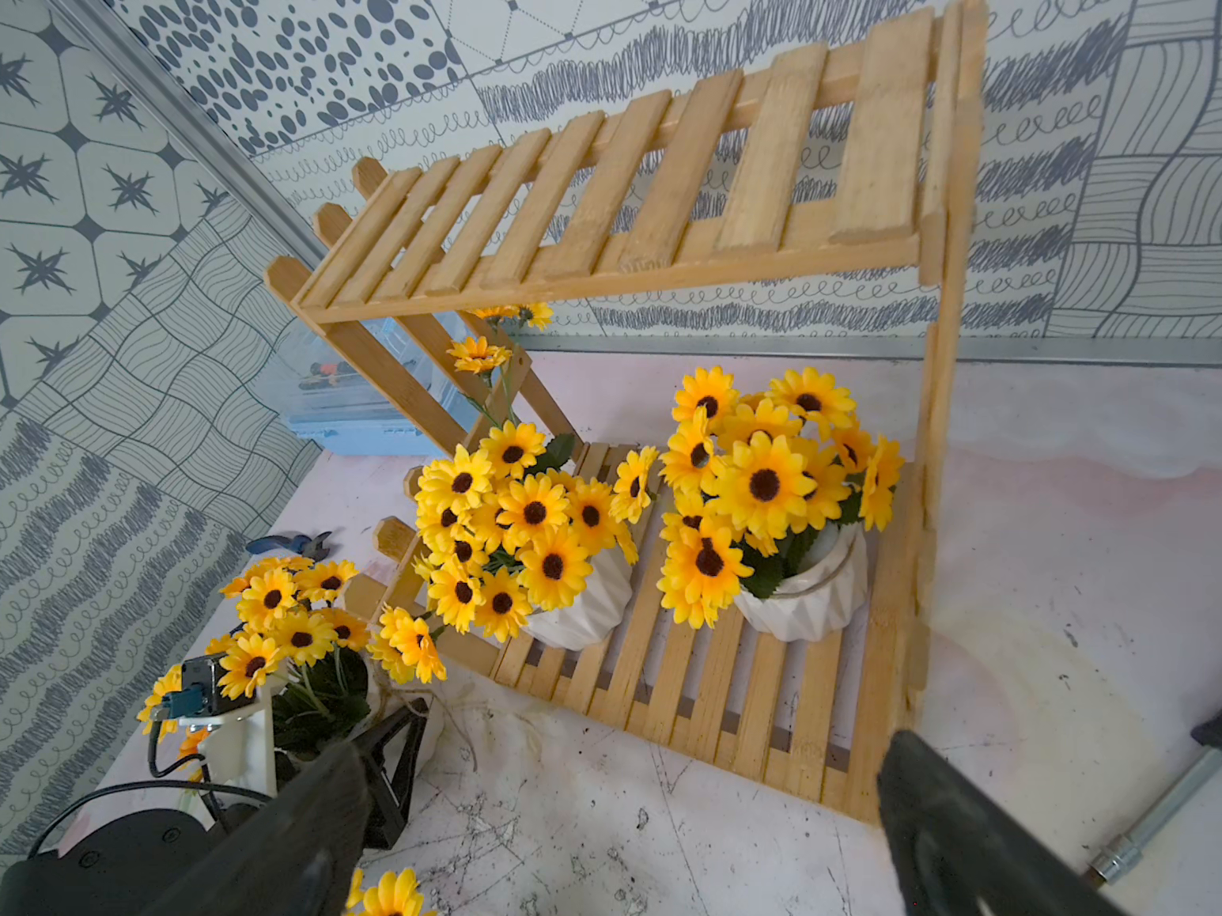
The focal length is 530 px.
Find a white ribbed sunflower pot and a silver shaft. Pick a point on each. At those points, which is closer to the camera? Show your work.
White ribbed sunflower pot: at (571, 627), depth ≈ 36.5 cm
Silver shaft: at (1120, 855), depth ≈ 24.2 cm
Depths: 24.2 < 36.5
Answer: silver shaft
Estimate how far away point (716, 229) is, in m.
0.16
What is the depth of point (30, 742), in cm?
55.1
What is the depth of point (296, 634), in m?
0.33
